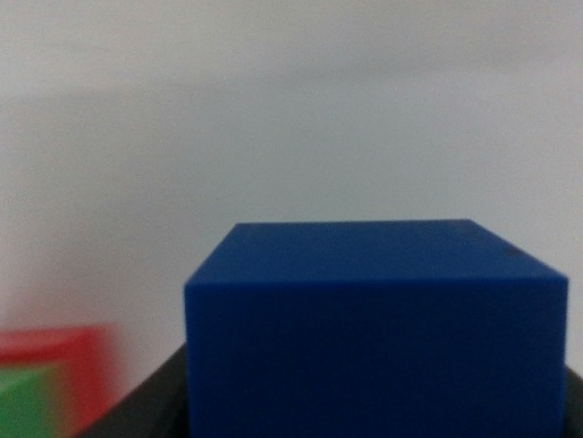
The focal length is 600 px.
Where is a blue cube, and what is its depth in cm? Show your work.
Location: (374, 331)
Edges: (188, 338), (563, 338)
Apparent span = 563 - 188 = 375 px
Actual span ≈ 6.3 cm
Distance from the camera = focal length * actual span / apparent span = 600 * 6.3 / 375 = 10.1 cm
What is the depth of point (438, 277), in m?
0.103
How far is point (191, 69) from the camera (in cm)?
25.0
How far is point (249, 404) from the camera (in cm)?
9.9
